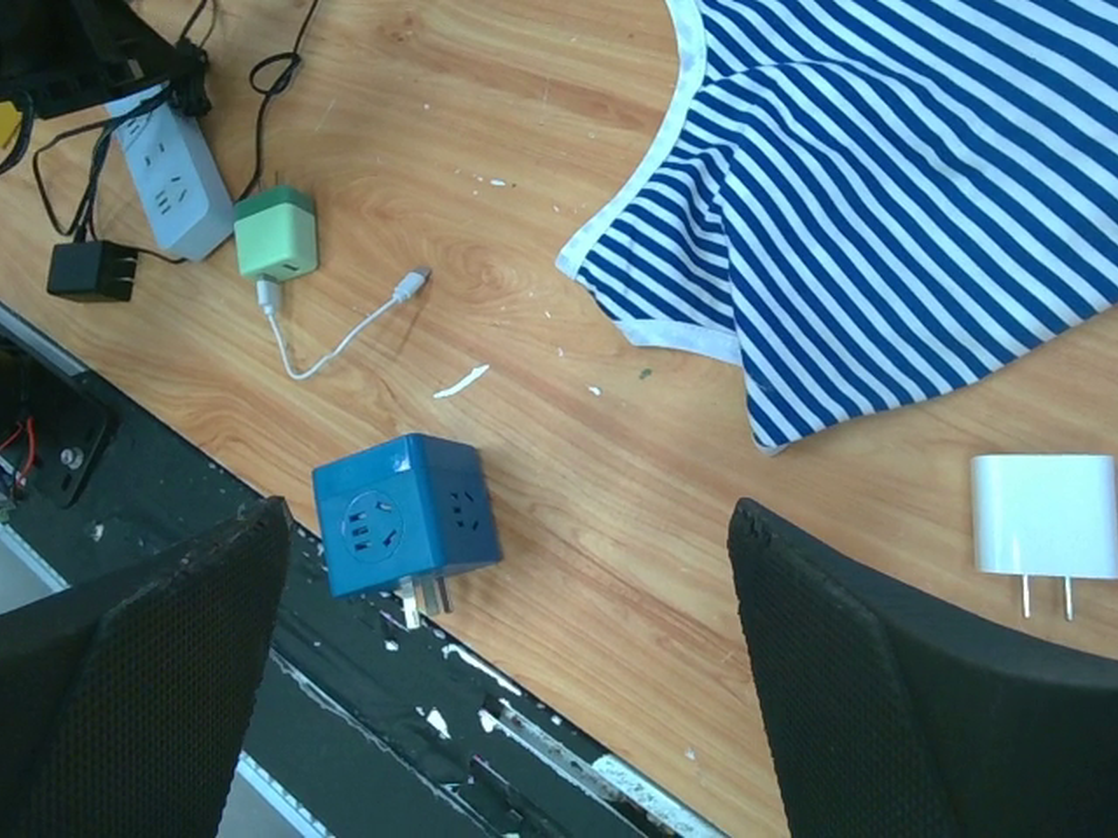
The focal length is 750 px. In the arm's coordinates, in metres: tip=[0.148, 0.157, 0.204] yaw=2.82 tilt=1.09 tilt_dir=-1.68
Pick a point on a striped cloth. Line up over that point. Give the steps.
Striped cloth: at (938, 170)
Spot straight below the gripper: (697, 536)
Offset right in the picture ≈ 0.105 m
Offset up in the picture ≈ 0.139 m
Picture right, in the arm's axes = (cos(yaw), sin(yaw)) = (cos(2.82), sin(2.82)) = (-0.949, 0.316)
Picture up, in the arm's axes = (-sin(yaw), cos(yaw)) = (-0.316, -0.949)
Move = offset right × picture right + offset up × picture up = 0.105 × (-0.949, 0.316) + 0.139 × (-0.316, -0.949) = (-0.144, -0.099) m
Goal = tip + move = (0.148, 0.157) + (-0.144, -0.099) = (0.004, 0.058) m
Distance to move = √((-0.144)² + (-0.099)²) = 0.175 m
Lined up to begin with (within 0.02 m)? 0.175 ≥ 0.02, so no
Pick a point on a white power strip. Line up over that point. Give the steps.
White power strip: at (166, 149)
Spot straight below the gripper: (697, 536)
Offset right in the picture ≈ -0.304 m
Offset up in the picture ≈ 0.234 m
Picture right, in the arm's axes = (cos(yaw), sin(yaw)) = (cos(2.82), sin(2.82)) = (-0.949, 0.316)
Picture up, in the arm's axes = (-sin(yaw), cos(yaw)) = (-0.316, -0.949)
Move = offset right × picture right + offset up × picture up = -0.304 × (-0.949, 0.316) + 0.234 × (-0.316, -0.949) = (0.215, -0.318) m
Goal = tip + move = (0.148, 0.157) + (0.215, -0.318) = (0.363, -0.161) m
Distance to move = √(0.215² + (-0.318)²) = 0.384 m
Lined up to begin with (within 0.02 m)? 0.384 ≥ 0.02, so no
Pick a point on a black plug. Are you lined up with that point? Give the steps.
Black plug: at (95, 266)
Spot straight below the gripper: (697, 536)
Offset right in the picture ≈ -0.367 m
Offset up in the picture ≈ 0.172 m
Picture right, in the arm's axes = (cos(yaw), sin(yaw)) = (cos(2.82), sin(2.82)) = (-0.949, 0.316)
Picture up, in the arm's axes = (-sin(yaw), cos(yaw)) = (-0.316, -0.949)
Move = offset right × picture right + offset up × picture up = -0.367 × (-0.949, 0.316) + 0.172 × (-0.316, -0.949) = (0.294, -0.279) m
Goal = tip + move = (0.148, 0.157) + (0.294, -0.279) = (0.442, -0.122) m
Distance to move = √(0.294² + (-0.279)²) = 0.405 m
Lined up (within 0.02 m)? 0.405 ≥ 0.02, so no
